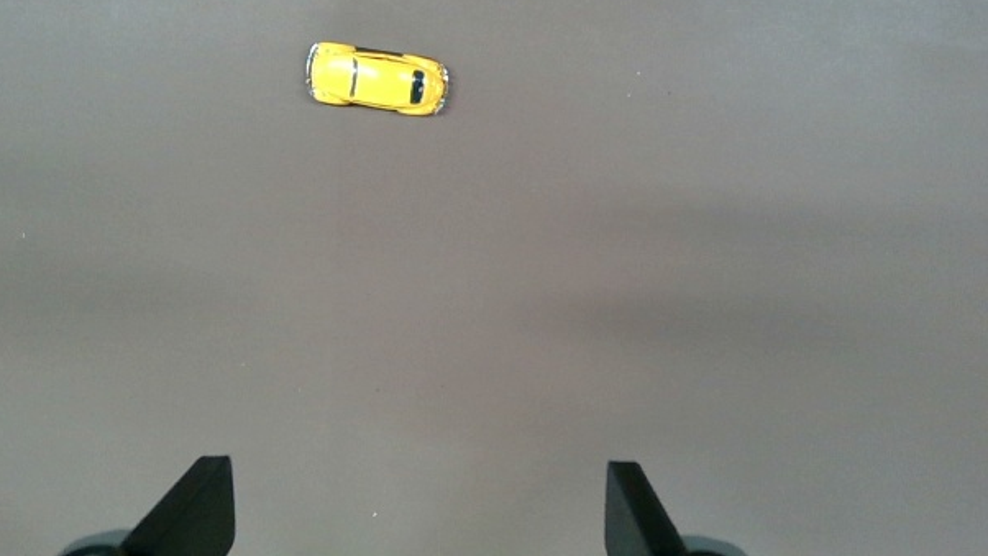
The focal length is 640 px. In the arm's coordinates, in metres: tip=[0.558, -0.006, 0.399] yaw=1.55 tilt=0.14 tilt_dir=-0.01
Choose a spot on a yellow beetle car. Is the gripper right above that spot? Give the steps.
Yellow beetle car: pixel (402, 84)
Going straight down, the gripper lands at: (448, 193)
Offset right in the picture ≈ -0.034 m
Offset up in the picture ≈ 0.093 m
Picture right, in the arm's axes = (cos(yaw), sin(yaw)) = (cos(1.55), sin(1.55)) = (0.021, 1.000)
Picture up, in the arm's axes = (-sin(yaw), cos(yaw)) = (-1.000, 0.021)
Move = offset right · picture right + offset up · picture up = -0.034 · (0.021, 1.000) + 0.093 · (-1.000, 0.021) = (-0.094, -0.032) m
New position = tip + move = (0.558, -0.006) + (-0.094, -0.032) = (0.464, -0.038) m
Distance to move = √((-0.094)² + (-0.032)²) = 0.099 m
Lined up (within 0.02 m)? 0.099 ≥ 0.02, so no
